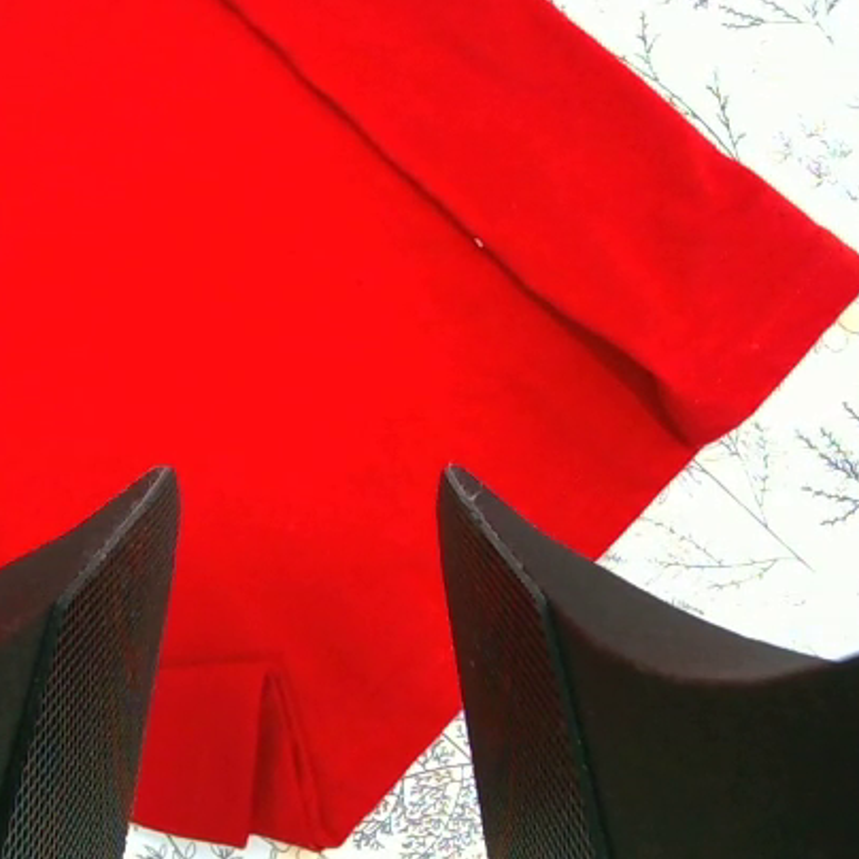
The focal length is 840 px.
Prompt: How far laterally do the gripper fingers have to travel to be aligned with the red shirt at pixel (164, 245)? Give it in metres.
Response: Roughly 0.050 metres left for the red shirt at pixel (164, 245).

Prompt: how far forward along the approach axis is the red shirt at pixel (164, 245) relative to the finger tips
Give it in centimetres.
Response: The red shirt at pixel (164, 245): 13.8 centimetres.

